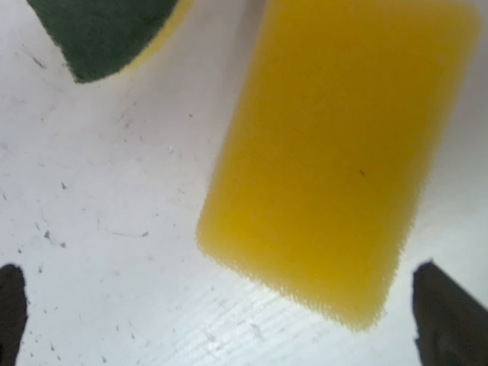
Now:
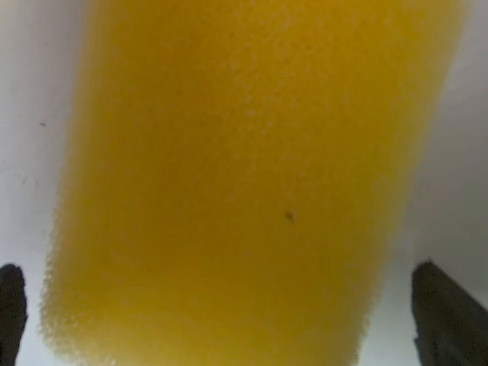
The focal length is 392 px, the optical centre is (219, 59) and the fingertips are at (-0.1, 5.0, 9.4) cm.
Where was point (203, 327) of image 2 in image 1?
[300, 243]
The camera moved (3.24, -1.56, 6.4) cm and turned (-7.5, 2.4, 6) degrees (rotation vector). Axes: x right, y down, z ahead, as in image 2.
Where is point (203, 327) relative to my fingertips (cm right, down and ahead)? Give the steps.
Same point in image 1: (300, 243)
Lens distortion: small
Without the rotation = (300, 243) rotated by (7.5, -2.4, -6) degrees = (295, 175)
Shift in y = 175 - 327 = -152 px
Pixels from centre = 175 - 59 = 116 px
Depth = (focal length * move down - pixels from centre * move ahead) / shift = (392 * (-1.56) - 116 * 6.4) / (-152) = (-611.52 - 742.4) / (-152) = -1353.92 / (-152) = 8.9 cm
Right of the camera ≈ -0.4 cm
Down from the camera ≈ 5.7 cm
Offset = (right, down, depth) - fingertips = (-0.4, 5.7, 8.9) - (-0.1, 5.0, 9.4) = (-0.3, 0.7, -0.5) cm
Between the fingers? yes
